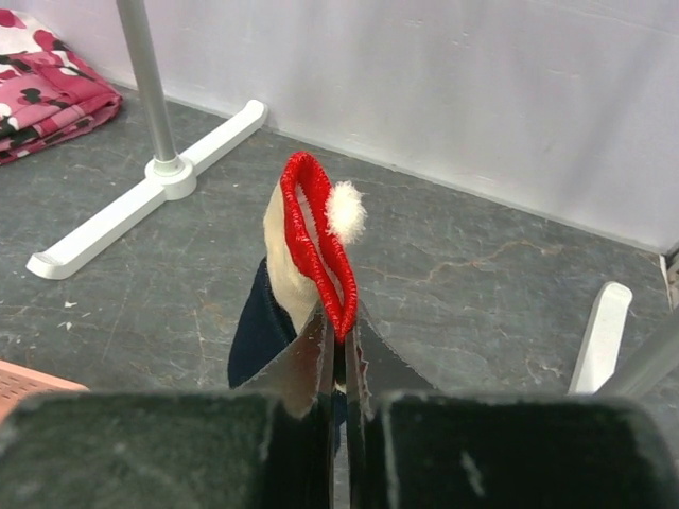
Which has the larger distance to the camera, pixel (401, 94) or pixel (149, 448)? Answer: pixel (401, 94)
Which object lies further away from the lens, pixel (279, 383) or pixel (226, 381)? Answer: pixel (226, 381)
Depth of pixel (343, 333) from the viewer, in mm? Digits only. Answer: 112
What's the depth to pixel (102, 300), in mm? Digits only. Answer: 462
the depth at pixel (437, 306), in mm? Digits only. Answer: 490
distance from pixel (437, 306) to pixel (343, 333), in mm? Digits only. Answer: 394
